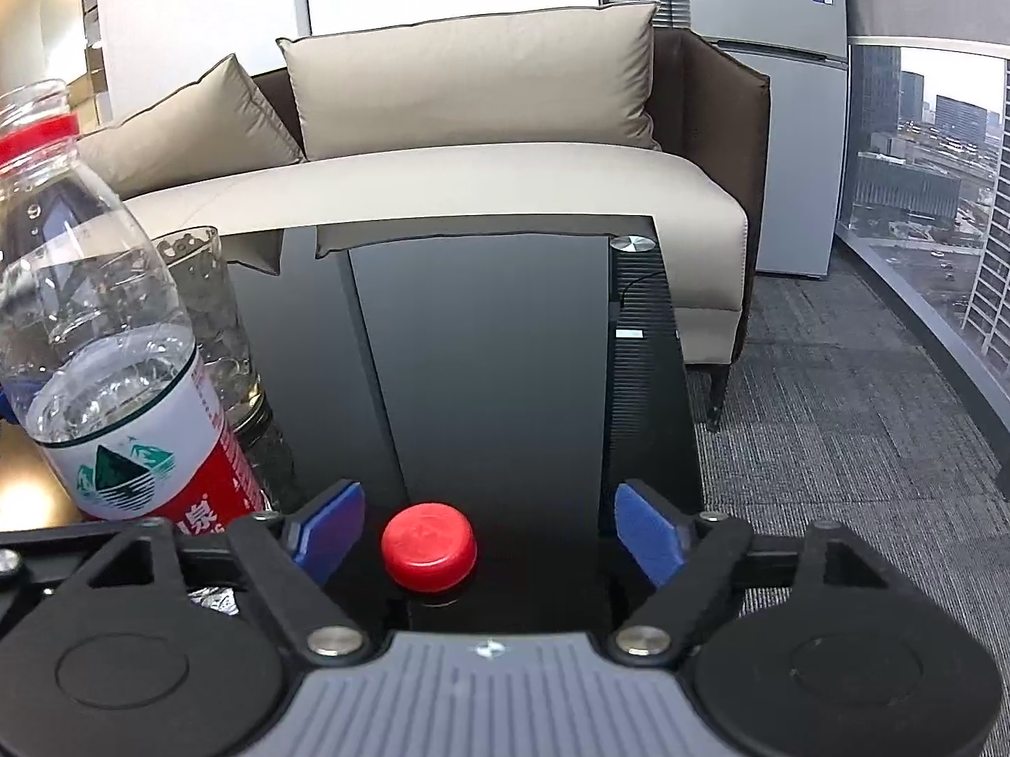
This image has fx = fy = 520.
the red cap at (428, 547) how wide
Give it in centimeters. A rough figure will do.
4 centimeters

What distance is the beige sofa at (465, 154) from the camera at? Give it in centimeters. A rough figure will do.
95 centimeters

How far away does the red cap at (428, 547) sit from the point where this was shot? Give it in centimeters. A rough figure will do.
18 centimeters

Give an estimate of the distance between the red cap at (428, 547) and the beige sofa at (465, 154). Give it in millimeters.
896 millimeters

